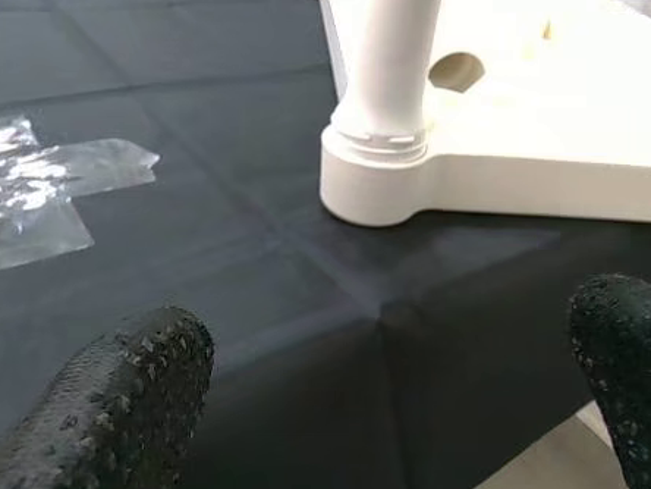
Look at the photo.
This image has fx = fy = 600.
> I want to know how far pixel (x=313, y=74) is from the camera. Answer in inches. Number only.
18.1
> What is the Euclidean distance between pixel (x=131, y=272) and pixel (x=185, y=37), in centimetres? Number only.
30.2
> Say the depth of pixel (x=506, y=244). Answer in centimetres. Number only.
29.6
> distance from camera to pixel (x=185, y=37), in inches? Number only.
19.5
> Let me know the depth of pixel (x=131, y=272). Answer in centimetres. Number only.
25.6
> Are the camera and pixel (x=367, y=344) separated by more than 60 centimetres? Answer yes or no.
no
